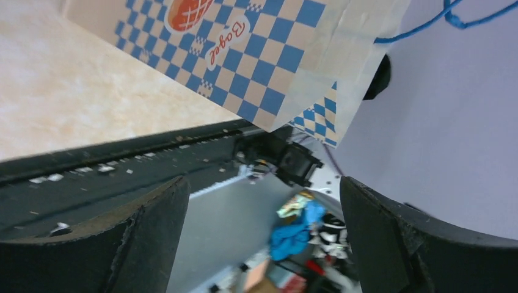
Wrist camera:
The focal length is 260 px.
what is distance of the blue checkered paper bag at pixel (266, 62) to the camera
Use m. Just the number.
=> 0.146
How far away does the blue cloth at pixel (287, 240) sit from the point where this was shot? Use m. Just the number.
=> 0.954
